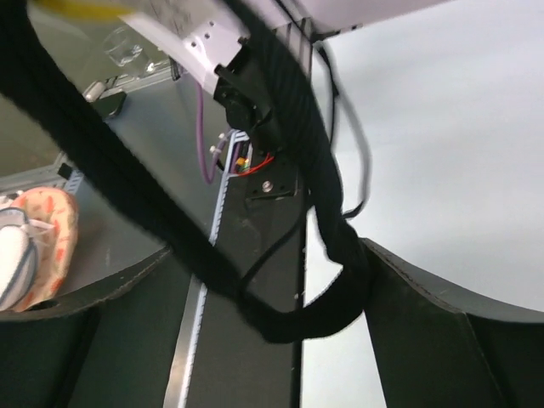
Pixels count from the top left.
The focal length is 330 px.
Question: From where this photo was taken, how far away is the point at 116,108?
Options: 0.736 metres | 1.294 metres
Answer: 0.736 metres

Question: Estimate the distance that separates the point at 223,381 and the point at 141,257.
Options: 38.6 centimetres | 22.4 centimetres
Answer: 22.4 centimetres

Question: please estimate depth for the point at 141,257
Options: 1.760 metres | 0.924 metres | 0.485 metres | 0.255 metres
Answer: 0.485 metres

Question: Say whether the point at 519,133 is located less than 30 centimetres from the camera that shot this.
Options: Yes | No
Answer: No

